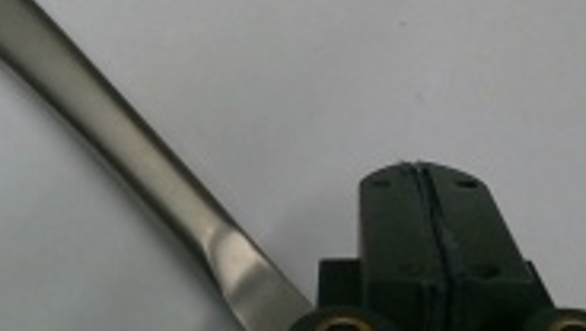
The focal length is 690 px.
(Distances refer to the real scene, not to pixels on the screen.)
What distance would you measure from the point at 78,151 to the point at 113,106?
0.01 m

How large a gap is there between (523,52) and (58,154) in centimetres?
10.9

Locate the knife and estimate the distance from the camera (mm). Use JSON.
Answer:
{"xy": [78, 97], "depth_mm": 146}

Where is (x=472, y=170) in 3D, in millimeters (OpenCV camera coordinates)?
(39, 1, 148)

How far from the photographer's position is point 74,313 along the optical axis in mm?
128

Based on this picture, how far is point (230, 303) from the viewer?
5.08 inches

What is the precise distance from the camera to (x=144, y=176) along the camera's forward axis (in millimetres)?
140

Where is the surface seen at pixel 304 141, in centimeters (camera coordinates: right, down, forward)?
(0.3, -0.5, 14.9)

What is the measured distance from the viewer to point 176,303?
0.425 ft

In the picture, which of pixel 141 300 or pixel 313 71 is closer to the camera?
pixel 141 300

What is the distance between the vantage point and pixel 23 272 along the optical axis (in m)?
0.13

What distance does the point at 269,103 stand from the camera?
0.15m

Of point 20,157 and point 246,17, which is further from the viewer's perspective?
point 246,17

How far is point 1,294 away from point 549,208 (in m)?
0.11

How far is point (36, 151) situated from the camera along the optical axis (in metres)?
0.14

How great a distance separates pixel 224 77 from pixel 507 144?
65mm

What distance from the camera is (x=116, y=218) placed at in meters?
0.14
